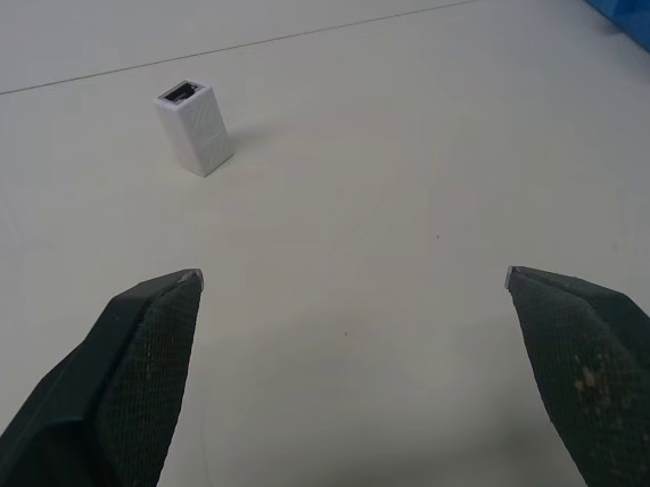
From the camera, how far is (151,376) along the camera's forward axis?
0.072 metres

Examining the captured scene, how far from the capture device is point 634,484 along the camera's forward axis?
0.205 ft

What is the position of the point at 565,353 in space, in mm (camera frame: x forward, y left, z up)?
(79, -42, -19)

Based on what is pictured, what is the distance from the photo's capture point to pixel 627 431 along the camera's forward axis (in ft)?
0.209

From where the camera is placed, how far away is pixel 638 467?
0.062 m

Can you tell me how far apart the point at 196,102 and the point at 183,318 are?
12.1cm

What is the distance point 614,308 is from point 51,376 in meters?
0.086

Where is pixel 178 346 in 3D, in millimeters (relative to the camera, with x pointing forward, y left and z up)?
(87, 29, -20)

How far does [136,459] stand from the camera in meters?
0.066

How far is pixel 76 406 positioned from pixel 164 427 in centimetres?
2.3

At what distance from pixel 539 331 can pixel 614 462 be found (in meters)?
0.027

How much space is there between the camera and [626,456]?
6.4 cm

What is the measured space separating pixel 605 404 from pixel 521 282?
1.30 inches

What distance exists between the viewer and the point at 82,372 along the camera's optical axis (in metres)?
0.062

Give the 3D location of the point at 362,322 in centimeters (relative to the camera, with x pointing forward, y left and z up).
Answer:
(14.0, -1.2, -2.5)

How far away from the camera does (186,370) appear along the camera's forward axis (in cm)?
9.2

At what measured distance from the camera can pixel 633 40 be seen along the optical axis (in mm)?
252
